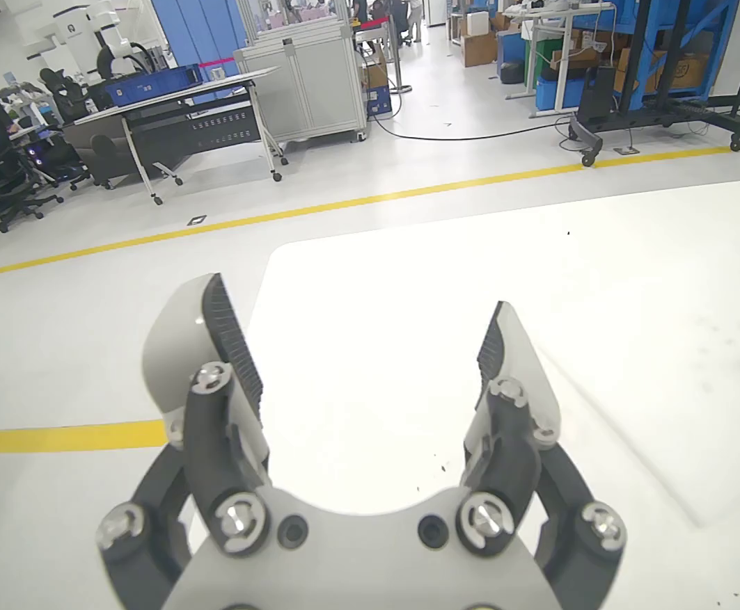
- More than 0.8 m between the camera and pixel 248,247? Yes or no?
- yes
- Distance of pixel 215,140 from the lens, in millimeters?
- around 2523 mm
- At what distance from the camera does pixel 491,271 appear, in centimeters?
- around 40.8 cm
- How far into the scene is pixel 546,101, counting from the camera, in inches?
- around 104.6 in
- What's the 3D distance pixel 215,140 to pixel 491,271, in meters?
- around 2.795 m
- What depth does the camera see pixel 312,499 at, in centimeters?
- around 26.5 cm
